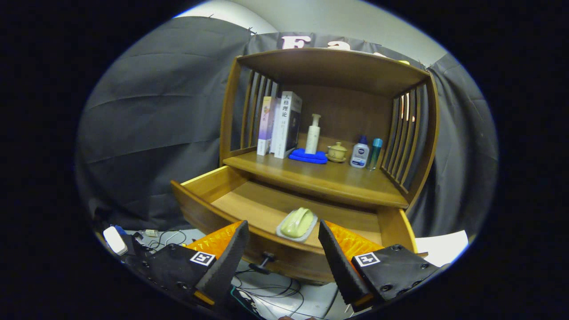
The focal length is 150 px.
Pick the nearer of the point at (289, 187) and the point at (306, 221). the point at (306, 221)
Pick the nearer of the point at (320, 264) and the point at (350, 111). the point at (320, 264)
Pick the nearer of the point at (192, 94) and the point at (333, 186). the point at (333, 186)
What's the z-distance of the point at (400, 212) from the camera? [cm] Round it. approximately 25 centimetres
